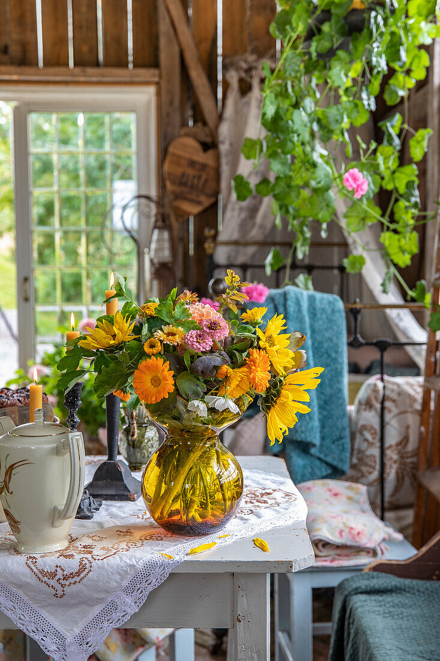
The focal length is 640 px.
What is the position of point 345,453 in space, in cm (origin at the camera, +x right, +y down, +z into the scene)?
(40, 39, 201)

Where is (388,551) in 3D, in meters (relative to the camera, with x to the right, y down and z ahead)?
(0.43, 0.56, 1.62)

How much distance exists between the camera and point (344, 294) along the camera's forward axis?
11.6 feet

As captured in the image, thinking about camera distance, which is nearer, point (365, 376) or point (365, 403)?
point (365, 403)

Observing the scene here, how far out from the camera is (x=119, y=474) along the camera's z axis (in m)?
1.07

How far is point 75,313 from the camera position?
358cm

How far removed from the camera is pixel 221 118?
327 cm

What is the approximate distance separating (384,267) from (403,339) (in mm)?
291

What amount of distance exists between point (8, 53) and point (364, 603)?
319cm

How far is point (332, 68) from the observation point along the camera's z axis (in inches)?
81.0

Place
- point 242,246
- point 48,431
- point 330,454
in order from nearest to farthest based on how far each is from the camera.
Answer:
point 48,431 → point 330,454 → point 242,246

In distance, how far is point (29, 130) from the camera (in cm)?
345

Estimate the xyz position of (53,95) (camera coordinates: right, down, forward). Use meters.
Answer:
(-0.90, -1.26, 3.41)

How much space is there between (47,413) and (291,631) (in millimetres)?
860

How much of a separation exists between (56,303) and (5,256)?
13.3 feet

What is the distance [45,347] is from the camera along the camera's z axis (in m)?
3.54

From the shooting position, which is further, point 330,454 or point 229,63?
point 229,63

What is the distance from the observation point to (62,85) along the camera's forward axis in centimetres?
338

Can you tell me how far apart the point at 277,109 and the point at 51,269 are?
6.16 feet

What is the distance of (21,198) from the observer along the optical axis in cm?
346

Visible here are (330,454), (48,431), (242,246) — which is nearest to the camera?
(48,431)

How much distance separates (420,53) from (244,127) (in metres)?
1.24
